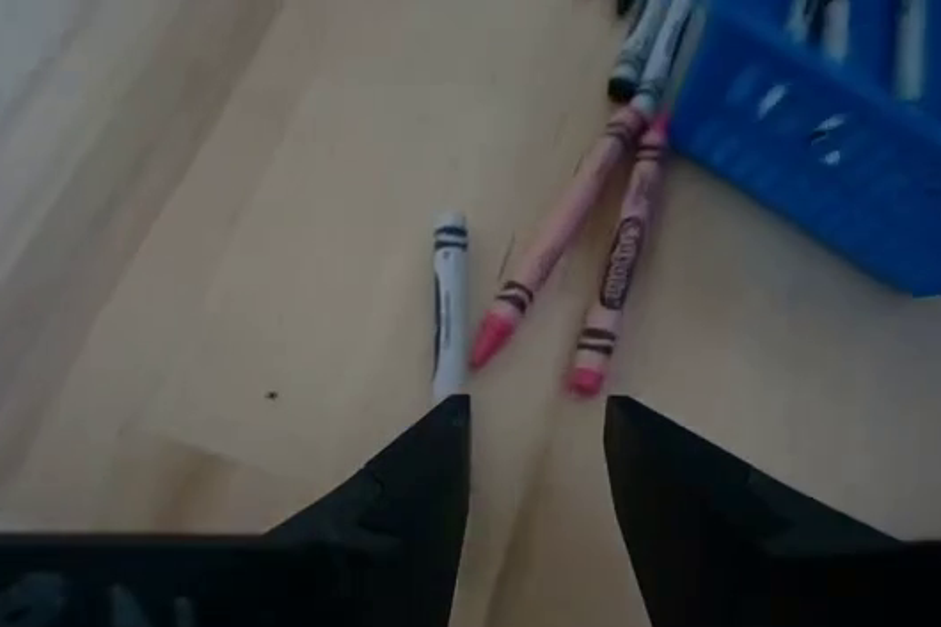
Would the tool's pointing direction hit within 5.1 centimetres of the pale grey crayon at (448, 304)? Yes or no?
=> yes
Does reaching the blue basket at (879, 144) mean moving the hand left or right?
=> right
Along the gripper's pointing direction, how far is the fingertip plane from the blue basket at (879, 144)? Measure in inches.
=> ~1.4 inches
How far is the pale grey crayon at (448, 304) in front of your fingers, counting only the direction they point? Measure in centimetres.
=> ~4.5 centimetres
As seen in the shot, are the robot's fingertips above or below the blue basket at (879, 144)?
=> below
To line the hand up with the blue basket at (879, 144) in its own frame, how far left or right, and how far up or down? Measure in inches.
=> right by 3.0 inches, then up by 2.0 inches
